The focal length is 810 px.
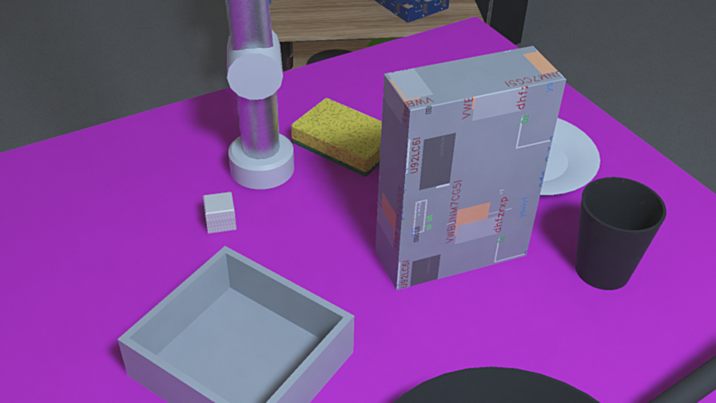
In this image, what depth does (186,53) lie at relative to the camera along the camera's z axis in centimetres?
253.4

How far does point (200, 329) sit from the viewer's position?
0.77m

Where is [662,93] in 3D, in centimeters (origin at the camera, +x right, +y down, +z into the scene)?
(90.9, -32.0, 242.1)

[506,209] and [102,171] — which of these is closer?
[506,209]

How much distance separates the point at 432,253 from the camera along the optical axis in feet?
2.63

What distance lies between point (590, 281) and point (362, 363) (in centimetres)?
25.3

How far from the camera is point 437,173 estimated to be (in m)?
0.73

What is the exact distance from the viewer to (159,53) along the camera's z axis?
8.303 ft

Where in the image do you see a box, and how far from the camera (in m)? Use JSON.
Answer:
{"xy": [463, 162], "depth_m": 0.733}

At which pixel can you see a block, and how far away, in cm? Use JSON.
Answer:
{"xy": [220, 213], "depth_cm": 85.7}

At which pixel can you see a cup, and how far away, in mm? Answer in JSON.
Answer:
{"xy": [610, 245], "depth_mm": 774}

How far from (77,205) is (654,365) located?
0.62 metres

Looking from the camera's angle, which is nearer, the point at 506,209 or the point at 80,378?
the point at 80,378

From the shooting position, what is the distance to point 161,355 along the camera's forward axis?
749 mm

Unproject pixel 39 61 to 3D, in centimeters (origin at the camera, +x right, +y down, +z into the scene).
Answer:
(-97.3, -42.9, 248.2)

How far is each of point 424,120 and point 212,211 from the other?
0.927 ft

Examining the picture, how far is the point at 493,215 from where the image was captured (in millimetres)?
796

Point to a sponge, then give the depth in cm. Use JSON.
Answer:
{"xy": [340, 136], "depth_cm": 96.0}

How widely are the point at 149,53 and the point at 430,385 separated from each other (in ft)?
6.79

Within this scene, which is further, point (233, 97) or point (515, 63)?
point (233, 97)

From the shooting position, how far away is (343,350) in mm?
736
